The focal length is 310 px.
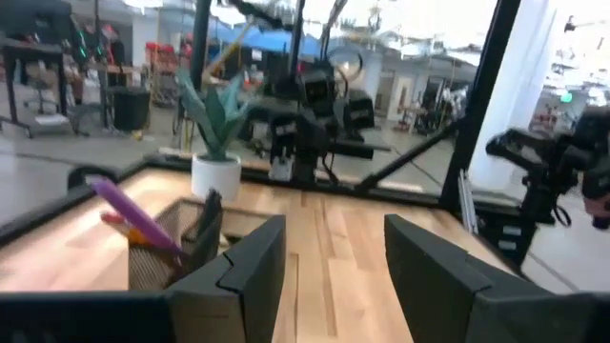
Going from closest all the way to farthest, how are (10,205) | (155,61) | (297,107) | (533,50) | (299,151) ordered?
(297,107) → (299,151) → (10,205) → (533,50) → (155,61)

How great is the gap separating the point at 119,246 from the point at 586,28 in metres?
4.329

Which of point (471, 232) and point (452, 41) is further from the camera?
point (452, 41)

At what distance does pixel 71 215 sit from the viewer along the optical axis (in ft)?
1.497

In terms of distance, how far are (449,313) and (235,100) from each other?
568mm

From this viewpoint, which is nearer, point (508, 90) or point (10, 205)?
point (10, 205)

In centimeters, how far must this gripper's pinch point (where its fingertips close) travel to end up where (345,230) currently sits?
44.5

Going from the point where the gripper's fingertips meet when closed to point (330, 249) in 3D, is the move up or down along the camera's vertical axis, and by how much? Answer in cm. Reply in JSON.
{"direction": "down", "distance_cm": 9.4}

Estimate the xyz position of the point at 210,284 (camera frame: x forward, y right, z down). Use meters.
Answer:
(0.061, -0.019, 0.021)

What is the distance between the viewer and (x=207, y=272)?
6.5 cm

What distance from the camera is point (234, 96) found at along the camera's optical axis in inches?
22.83

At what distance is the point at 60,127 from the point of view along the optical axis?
3226 mm

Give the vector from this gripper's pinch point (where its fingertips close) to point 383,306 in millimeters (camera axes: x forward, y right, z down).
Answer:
(259, 81, 138)

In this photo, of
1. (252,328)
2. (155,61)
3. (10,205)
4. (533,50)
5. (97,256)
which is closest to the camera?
(252,328)

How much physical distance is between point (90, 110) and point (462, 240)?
398.5 centimetres

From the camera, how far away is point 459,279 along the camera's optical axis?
0.063 meters

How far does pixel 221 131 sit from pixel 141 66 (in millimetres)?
3510

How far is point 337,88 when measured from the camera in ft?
1.854

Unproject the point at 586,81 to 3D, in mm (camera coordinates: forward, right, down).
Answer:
(3208, 2926, -986)

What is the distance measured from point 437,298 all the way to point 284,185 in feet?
2.119

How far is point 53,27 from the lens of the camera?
9.861ft

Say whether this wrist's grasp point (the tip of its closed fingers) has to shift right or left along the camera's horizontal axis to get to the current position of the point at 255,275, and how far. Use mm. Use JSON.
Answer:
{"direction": "left", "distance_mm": 21}

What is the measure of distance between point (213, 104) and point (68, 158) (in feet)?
9.836

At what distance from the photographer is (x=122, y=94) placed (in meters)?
3.331

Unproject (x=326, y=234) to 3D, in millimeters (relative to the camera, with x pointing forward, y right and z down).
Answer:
(518, 31, 99)

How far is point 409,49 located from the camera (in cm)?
354.3

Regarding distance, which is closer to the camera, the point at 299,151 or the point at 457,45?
the point at 299,151
